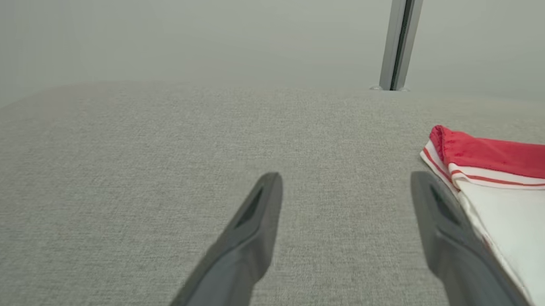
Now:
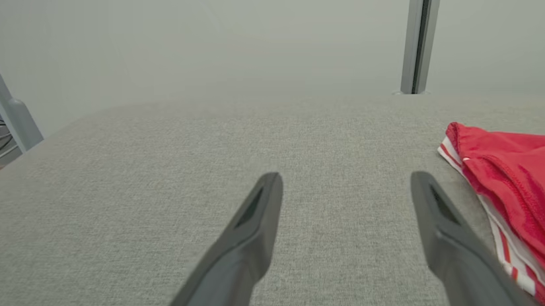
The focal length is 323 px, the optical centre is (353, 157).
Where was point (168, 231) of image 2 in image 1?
[112, 238]
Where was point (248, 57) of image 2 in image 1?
[220, 39]
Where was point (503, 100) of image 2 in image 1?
[484, 103]
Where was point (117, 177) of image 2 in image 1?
[58, 170]
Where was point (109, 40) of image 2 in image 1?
[63, 10]
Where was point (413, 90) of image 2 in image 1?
[392, 86]
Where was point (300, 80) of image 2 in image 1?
[275, 67]
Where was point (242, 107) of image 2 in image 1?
[209, 94]
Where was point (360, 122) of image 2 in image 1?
[338, 119]
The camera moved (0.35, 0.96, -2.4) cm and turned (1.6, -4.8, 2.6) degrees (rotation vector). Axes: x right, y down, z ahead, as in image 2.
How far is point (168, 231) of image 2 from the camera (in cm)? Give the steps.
Same point in image 1: (112, 238)
Lens distortion: too large to triangulate
Depth ≈ 23.2 cm
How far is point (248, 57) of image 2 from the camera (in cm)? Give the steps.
Same point in image 1: (220, 39)
Lens distortion: small
Without the rotation = (220, 39) rotated by (-1.6, 4.8, -2.6) degrees = (247, 58)
Shift in x = 247 - 248 = -1 px, too small to triangulate
Depth ≈ 74.4 cm
